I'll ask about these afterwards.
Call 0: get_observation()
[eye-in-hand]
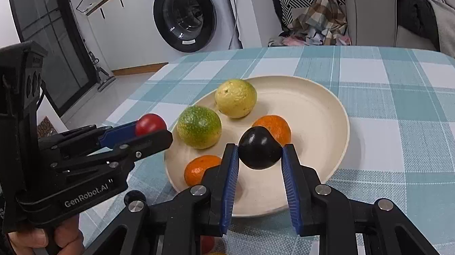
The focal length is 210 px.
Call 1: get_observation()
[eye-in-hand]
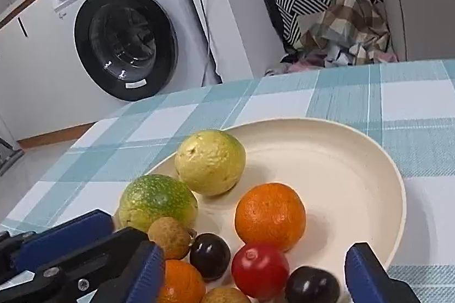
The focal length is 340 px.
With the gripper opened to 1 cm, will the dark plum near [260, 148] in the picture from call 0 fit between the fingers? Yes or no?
No
